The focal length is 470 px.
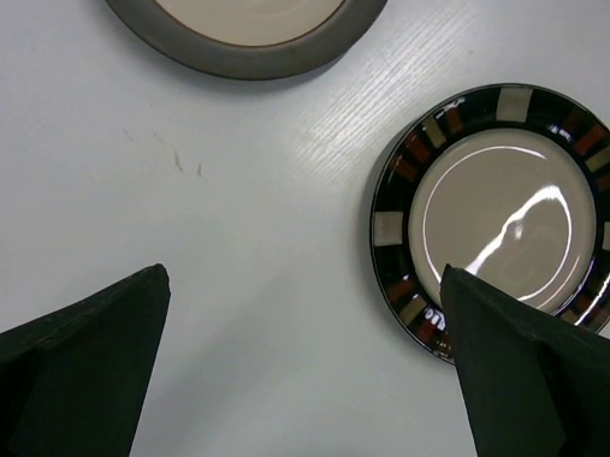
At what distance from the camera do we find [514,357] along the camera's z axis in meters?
0.093

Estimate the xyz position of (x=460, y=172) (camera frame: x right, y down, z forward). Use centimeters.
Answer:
(12.1, -4.3, 36.0)

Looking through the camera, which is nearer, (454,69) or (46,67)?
(46,67)

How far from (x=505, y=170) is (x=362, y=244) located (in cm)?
12.8

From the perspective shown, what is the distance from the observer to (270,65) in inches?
13.10

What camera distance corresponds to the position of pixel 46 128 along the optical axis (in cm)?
34.0

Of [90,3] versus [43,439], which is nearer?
[43,439]

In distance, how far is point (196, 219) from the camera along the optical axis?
0.354 m

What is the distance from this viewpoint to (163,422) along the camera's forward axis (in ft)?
1.184

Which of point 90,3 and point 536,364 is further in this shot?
point 90,3

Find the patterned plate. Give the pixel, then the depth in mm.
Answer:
[501,213], 367 mm

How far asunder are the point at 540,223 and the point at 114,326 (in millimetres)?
349

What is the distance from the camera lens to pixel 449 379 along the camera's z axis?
379mm

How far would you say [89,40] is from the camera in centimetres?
33.9

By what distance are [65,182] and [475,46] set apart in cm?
32.8

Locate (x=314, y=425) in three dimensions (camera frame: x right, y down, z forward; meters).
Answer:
(0.008, 0.154, 0.372)

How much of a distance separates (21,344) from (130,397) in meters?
0.042

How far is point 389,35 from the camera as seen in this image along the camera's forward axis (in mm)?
358
